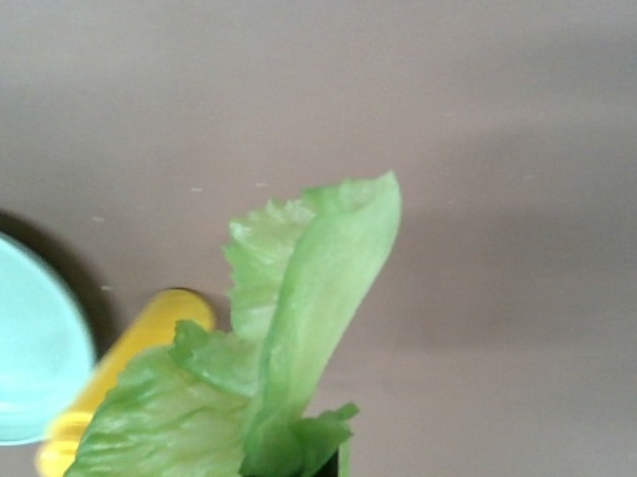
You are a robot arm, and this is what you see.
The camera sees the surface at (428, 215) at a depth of 35.0cm.
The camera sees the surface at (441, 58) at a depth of 31.2cm.
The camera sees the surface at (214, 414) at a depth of 15.0cm.
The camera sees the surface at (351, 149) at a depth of 33.9cm.
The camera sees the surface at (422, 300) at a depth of 37.3cm.
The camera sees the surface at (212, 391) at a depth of 15.2cm.
